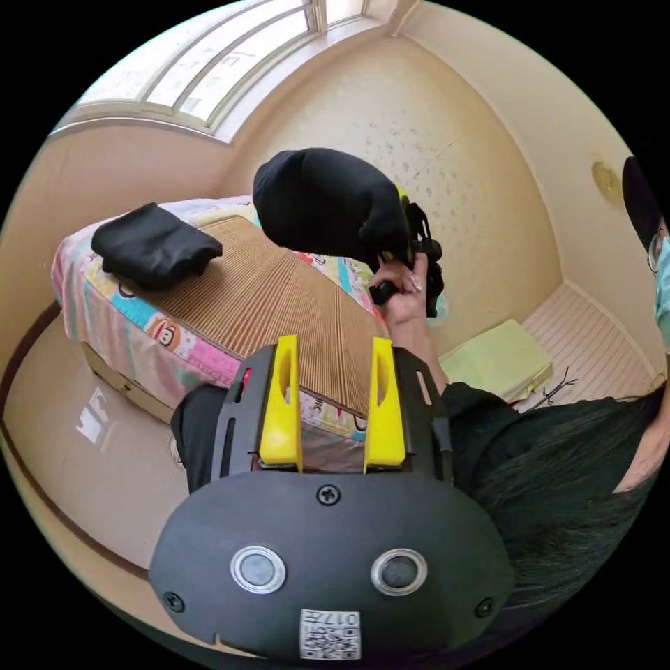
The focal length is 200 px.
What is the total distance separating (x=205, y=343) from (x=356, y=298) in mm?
1176

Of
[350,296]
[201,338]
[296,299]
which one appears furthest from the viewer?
[350,296]

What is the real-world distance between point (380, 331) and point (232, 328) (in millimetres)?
1038

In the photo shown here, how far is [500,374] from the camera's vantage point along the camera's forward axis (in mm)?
2082

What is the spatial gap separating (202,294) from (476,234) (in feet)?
8.716

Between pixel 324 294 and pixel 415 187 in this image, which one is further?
pixel 415 187

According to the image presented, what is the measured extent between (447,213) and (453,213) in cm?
8.1

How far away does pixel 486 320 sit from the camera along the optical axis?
245.4 centimetres

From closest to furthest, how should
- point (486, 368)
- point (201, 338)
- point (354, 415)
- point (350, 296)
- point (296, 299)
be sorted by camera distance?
point (201, 338) → point (354, 415) → point (296, 299) → point (350, 296) → point (486, 368)

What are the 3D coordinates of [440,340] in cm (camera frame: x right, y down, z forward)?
(155.3, -1.2, 269.9)

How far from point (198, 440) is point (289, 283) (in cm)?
76.9

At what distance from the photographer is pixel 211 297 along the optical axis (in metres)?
0.524

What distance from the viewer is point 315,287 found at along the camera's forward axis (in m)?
1.077

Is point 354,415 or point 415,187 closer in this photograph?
point 354,415

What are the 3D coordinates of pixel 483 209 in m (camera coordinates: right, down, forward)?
(1.697, -1.520, 1.565)

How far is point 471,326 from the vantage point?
2.539m

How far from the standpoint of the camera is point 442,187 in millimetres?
1511

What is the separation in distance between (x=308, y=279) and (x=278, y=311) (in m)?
0.444

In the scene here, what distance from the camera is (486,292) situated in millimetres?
2181

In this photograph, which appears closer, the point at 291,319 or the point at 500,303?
the point at 291,319

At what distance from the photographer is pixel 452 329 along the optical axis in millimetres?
2586

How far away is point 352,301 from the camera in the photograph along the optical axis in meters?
1.365

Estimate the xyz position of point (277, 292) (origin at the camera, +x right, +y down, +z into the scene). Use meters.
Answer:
(-0.246, -0.202, 0.787)
